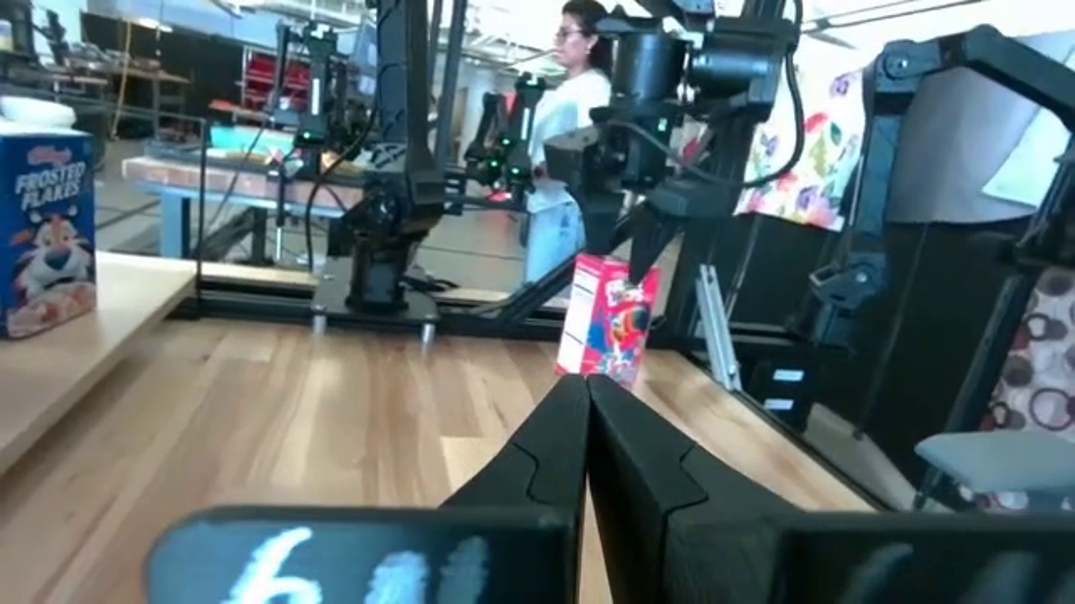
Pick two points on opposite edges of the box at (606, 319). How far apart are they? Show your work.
True size ≈ 7.9 cm
Edge pixels: (568, 312), (647, 327)
Size in the image = √((647 - 568)² + (327 - 312)²) = 80 px
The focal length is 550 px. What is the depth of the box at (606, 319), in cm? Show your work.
Depth = focal length × true size / size in the image = 550 × 7.9 / 80 = 54.3 cm
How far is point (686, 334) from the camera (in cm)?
66.7
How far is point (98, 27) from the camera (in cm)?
358.7
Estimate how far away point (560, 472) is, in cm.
6.5
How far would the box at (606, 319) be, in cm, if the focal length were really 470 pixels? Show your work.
Depth = focal length × true size / size in the image = 470 × 7.9 / 80 = 46.4 cm
